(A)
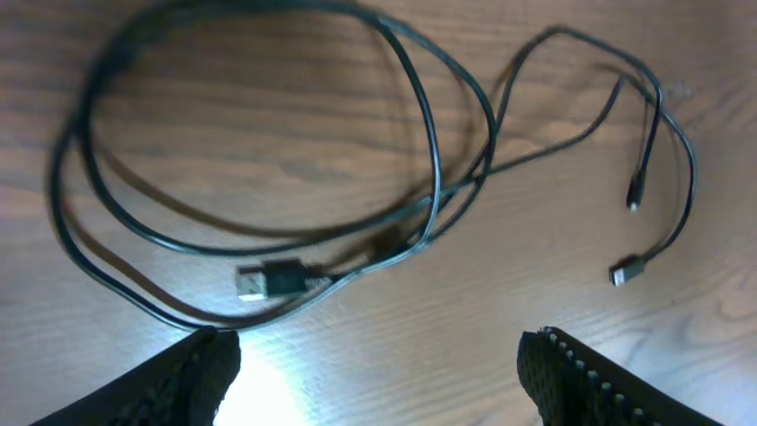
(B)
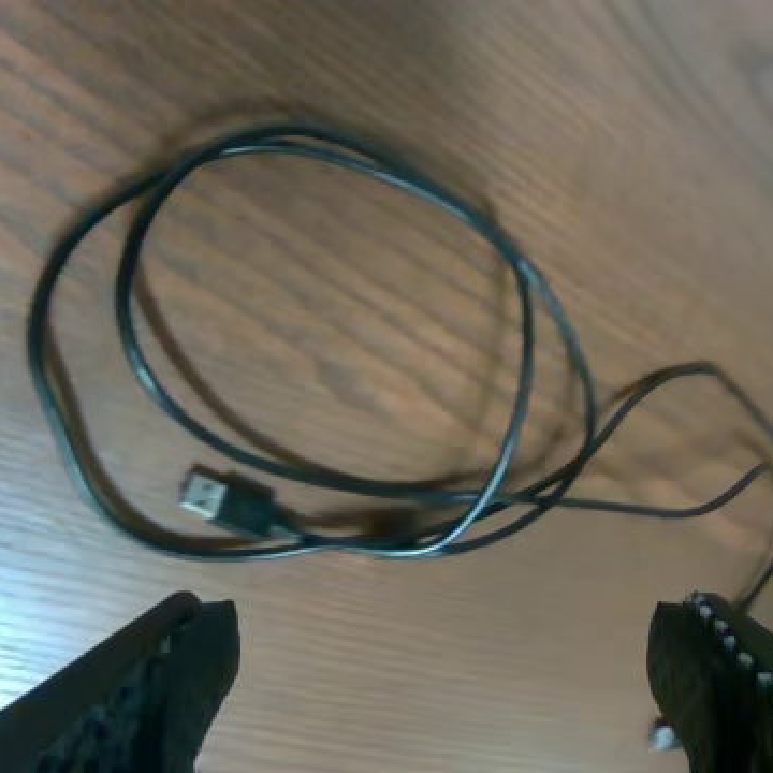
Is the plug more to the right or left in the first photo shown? right
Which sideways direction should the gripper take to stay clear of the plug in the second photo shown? right
